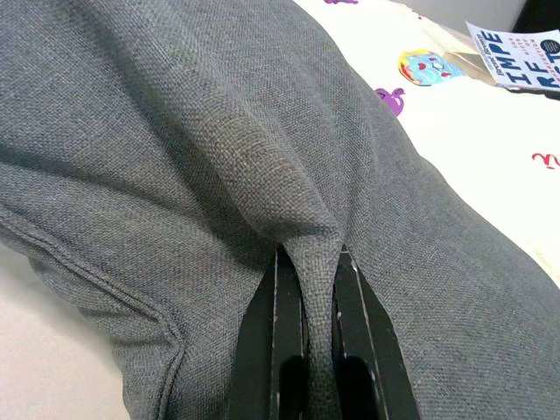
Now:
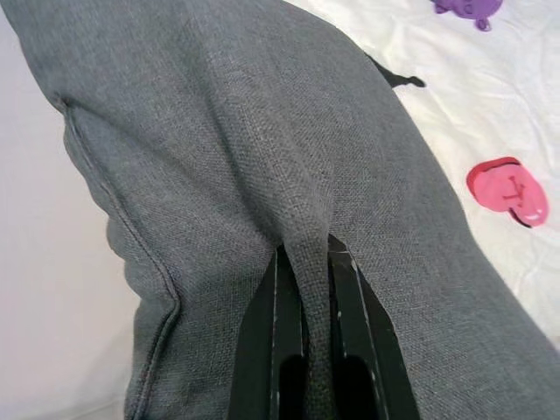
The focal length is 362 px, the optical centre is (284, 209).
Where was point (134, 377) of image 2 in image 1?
out of view
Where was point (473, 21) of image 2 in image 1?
hidden
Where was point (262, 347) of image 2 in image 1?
on the gripper
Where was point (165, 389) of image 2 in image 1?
out of view
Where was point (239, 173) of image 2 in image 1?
moved
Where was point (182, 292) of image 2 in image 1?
moved
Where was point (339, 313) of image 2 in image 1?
on the gripper
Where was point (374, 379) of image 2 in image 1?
on the gripper
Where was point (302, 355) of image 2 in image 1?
on the gripper
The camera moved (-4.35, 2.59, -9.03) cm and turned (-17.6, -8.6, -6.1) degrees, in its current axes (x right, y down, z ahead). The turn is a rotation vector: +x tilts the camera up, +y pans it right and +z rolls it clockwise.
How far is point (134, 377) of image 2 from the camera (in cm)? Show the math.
Match in image 1: out of view, so can't triangulate
Depth by eye ≈ 10.7 cm
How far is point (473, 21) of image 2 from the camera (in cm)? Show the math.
Match in image 1: hidden, so can't triangulate
Depth by eye ≈ 47.8 cm
